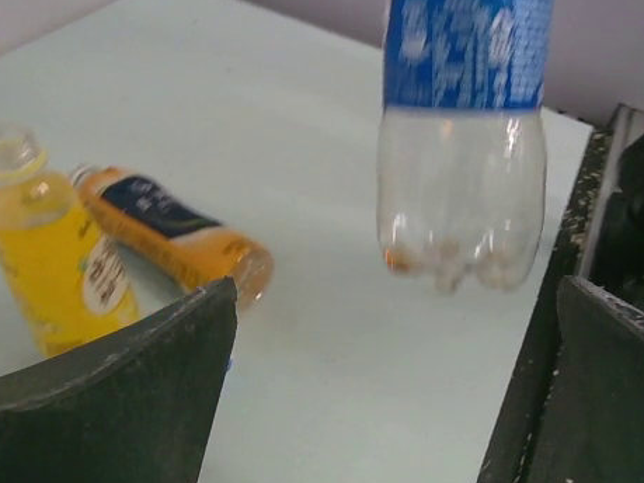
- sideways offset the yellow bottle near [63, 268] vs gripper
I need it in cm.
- 19.5 cm to the left
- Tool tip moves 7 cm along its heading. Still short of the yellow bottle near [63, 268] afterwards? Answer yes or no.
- Yes
